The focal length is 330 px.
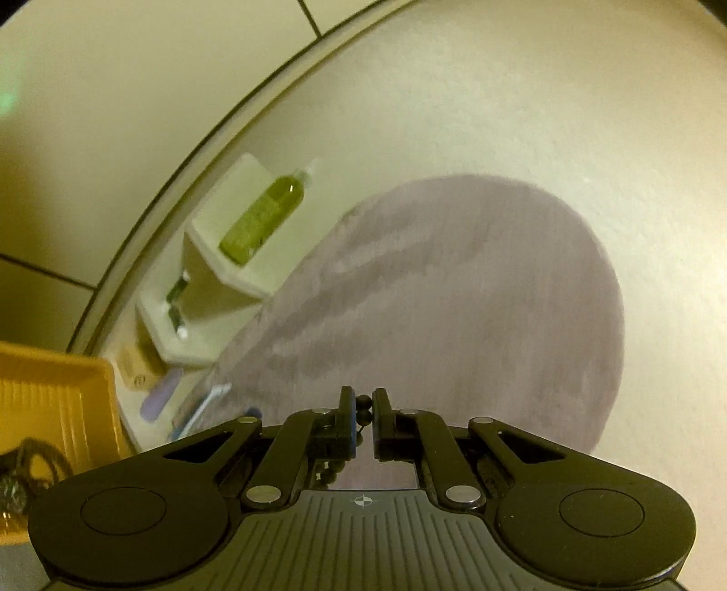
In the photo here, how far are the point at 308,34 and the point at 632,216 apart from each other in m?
0.588

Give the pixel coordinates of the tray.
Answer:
(59,391)

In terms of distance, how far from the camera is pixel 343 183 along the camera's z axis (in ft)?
1.441

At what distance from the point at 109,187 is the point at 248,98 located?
0.280m

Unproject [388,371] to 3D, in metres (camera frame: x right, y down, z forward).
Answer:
(0.031, 0.060, 0.361)

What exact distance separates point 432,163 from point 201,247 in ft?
1.044

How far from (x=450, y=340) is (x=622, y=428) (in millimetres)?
234

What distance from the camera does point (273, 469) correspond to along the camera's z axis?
0.063m

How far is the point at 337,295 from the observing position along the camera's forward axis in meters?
0.394

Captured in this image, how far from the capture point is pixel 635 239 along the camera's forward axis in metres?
0.318

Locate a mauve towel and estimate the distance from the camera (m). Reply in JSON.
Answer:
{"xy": [455, 296], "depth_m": 0.348}

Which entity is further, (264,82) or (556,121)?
(264,82)

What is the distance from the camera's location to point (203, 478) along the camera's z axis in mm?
58

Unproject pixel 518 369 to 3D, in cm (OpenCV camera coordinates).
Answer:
(16.0, 5.4, 31.3)

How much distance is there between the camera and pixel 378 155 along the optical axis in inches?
17.16

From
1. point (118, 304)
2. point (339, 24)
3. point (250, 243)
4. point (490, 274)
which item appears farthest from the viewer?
point (118, 304)

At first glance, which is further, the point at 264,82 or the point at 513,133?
the point at 264,82

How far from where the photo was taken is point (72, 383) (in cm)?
32.7

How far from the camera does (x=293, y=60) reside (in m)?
0.468
